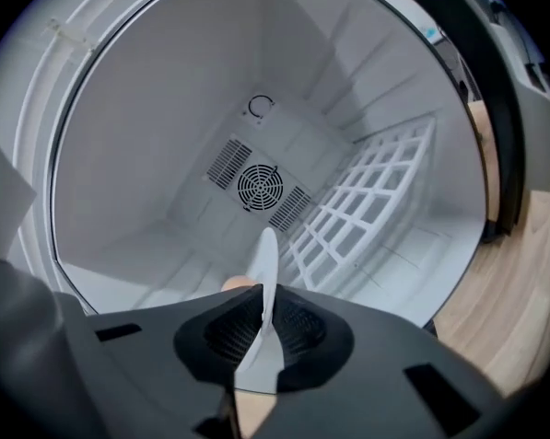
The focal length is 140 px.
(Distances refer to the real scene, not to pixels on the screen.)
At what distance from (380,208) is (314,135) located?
195mm

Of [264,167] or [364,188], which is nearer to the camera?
[364,188]

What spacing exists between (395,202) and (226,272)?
0.928ft

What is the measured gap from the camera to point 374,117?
5.42 inches

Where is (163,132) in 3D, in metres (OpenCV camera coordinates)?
(-0.132, -0.104, 0.121)

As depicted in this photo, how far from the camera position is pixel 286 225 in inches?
10.63

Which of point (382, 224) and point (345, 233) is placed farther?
point (345, 233)

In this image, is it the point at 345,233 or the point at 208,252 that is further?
the point at 208,252

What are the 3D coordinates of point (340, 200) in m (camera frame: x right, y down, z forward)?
(0.080, -0.023, 0.161)

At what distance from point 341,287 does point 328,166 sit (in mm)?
245

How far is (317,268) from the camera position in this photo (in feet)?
0.400

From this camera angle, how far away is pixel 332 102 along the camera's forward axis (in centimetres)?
16.3

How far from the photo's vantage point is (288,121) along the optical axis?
21.9 cm

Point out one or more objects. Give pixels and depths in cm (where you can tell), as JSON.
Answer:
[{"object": "white plate", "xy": [266, 251]}, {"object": "round fan grille", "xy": [258, 187], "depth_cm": 24.1}, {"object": "white wire shelf", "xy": [366, 218]}]

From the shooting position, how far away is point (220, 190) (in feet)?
0.799

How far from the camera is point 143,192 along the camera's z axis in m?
0.149

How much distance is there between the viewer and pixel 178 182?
0.223m

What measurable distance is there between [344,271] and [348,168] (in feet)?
0.534
